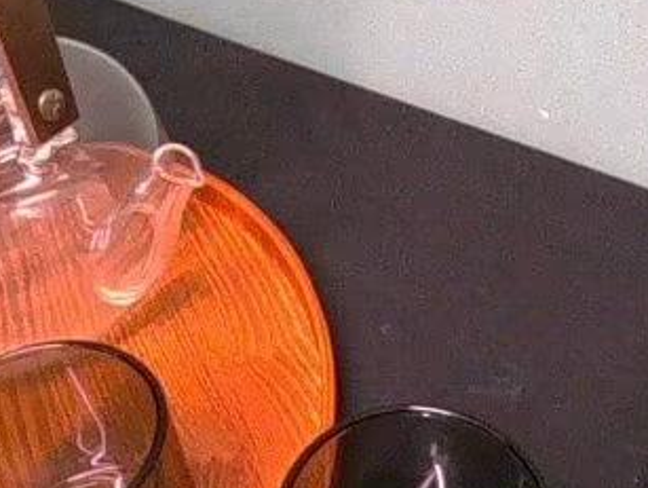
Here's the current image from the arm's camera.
camera to the surface at (435, 336) longer than camera to the surface at (273, 140)? Answer: no
For this image, determine the depth of the surface at (102, 432). (in centimeters) Number only. Answer: 25.2
What's the distance to the surface at (486, 58) from the camera position? (in centimeters) Number only. Answer: 39.9
Check whether the surface at (638, 476) lies at a greater depth than the surface at (357, 282). Answer: no
What's the distance from my viewpoint to the surface at (617, 470)? (in centimeters) Number only. Answer: 25.3
